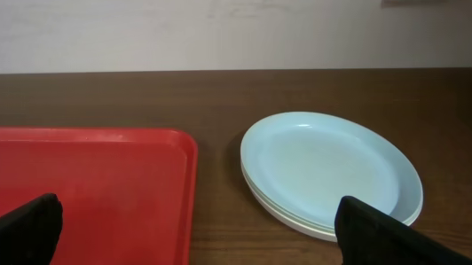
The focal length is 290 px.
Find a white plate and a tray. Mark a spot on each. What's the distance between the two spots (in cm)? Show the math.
White plate: at (317, 159), depth ~ 35.5 cm
Tray: at (117, 172), depth ~ 35.5 cm
Gap in the image plane ~ 24.7 cm
Depth gap = 35.5 - 35.5 = 0.0 cm
Distance = sqrt(gap in the image plane**2 + depth gap**2) = sqrt(24.7**2 + 0.0**2) = 24.7 cm
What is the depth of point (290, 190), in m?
0.315
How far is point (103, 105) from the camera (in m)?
0.505
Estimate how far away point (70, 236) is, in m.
0.279
